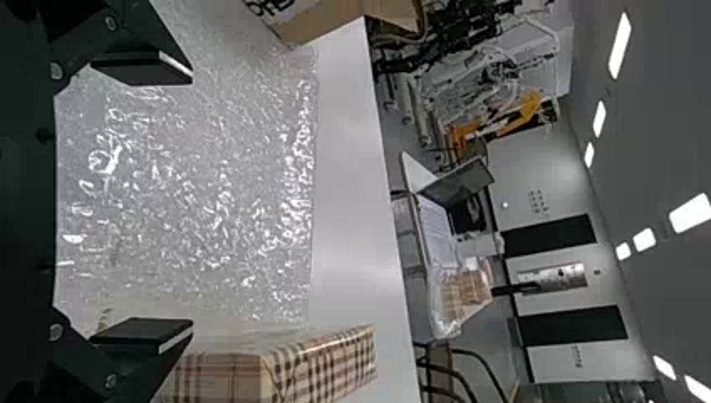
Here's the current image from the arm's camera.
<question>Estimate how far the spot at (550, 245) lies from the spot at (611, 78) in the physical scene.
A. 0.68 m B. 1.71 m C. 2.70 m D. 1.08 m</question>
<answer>C</answer>
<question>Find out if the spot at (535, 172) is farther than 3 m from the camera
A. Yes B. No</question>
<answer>A</answer>
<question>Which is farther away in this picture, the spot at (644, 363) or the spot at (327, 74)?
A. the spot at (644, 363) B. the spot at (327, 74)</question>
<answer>A</answer>
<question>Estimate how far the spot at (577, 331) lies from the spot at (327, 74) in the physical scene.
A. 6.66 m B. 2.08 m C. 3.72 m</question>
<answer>A</answer>
